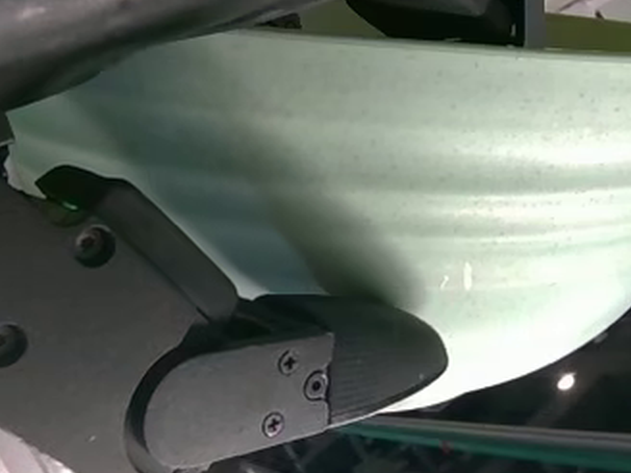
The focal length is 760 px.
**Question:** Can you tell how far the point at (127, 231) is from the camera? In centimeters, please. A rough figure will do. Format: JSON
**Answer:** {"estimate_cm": 11}

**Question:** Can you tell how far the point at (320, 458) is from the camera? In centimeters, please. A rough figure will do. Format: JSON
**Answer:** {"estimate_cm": 647}

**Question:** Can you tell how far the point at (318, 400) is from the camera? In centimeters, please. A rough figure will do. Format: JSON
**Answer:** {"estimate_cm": 13}

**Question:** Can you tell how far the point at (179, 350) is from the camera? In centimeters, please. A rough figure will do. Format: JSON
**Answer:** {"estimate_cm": 12}

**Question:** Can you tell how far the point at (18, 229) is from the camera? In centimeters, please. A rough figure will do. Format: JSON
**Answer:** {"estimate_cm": 10}

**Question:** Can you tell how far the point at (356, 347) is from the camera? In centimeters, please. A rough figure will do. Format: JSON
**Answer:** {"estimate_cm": 13}

